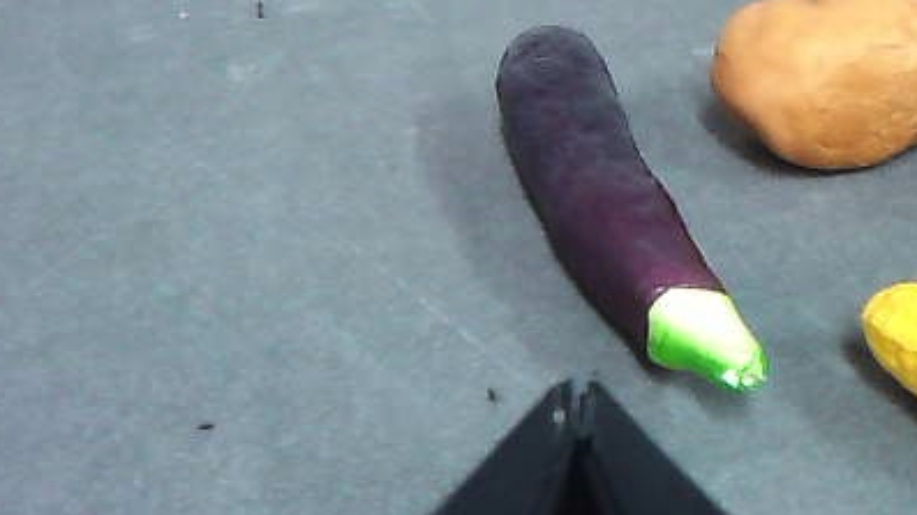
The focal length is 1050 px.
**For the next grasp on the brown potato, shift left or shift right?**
right

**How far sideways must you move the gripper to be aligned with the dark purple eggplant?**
0.3 inches to the right

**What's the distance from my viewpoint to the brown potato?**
13.1 inches

